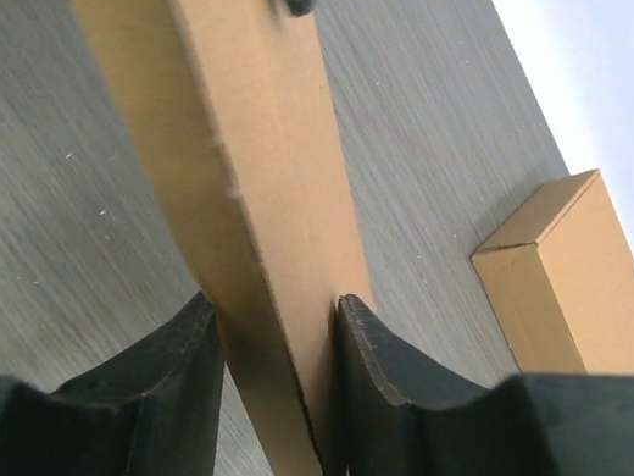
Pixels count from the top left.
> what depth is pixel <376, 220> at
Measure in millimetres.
I'd say 387mm.
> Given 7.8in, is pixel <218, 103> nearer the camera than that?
yes
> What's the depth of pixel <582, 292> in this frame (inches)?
Depth: 17.8in.
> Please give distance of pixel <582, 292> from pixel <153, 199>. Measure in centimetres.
Approximately 39.1cm.
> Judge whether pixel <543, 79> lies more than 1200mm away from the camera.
no
